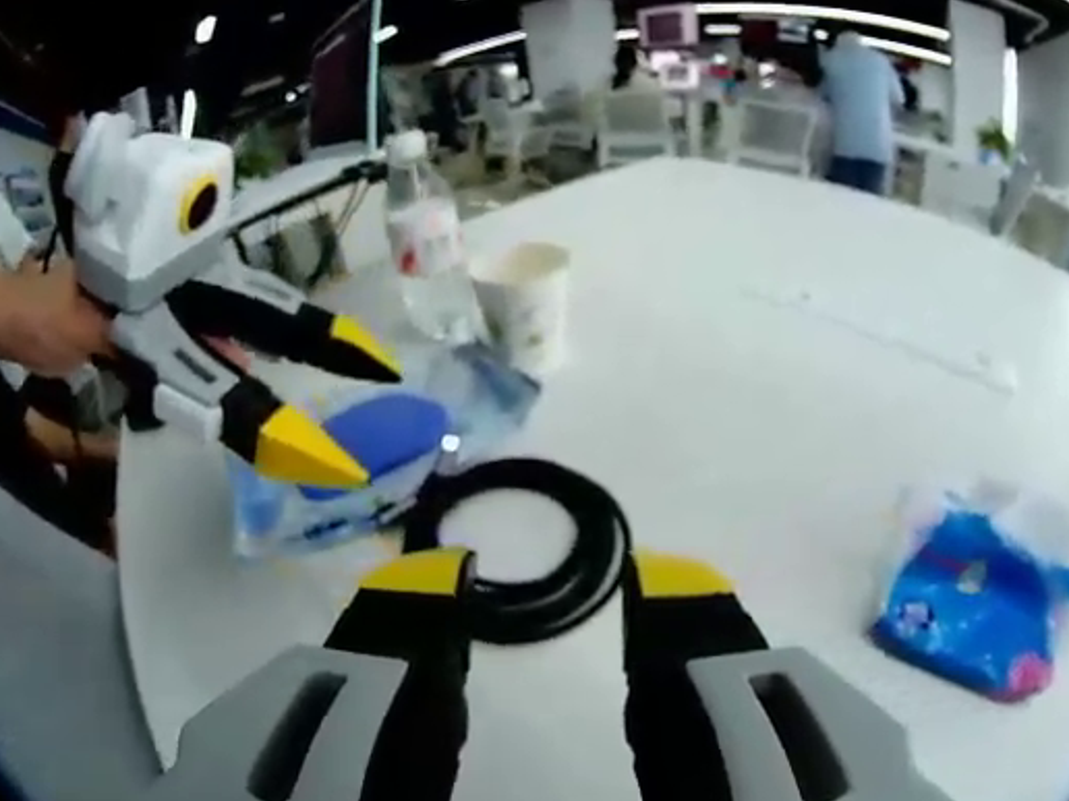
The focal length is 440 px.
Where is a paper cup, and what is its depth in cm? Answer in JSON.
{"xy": [531, 305], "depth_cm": 27.8}
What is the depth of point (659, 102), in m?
2.136
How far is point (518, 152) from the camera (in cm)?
353.6
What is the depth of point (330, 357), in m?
0.207
